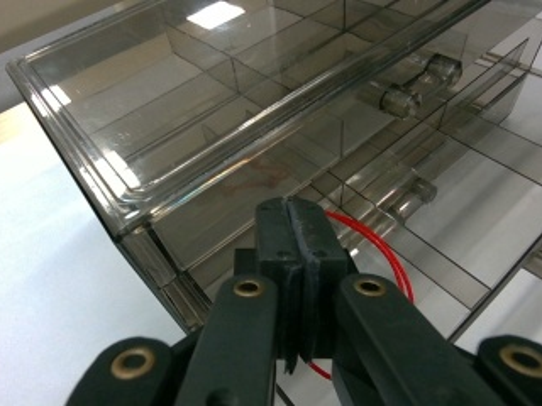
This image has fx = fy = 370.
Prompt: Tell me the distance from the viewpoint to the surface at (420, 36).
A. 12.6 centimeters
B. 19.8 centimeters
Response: A

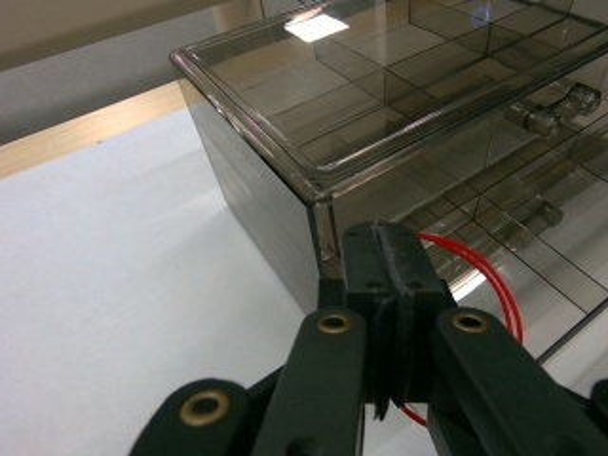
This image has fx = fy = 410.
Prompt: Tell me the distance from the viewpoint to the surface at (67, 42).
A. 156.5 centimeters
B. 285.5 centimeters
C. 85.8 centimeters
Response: A

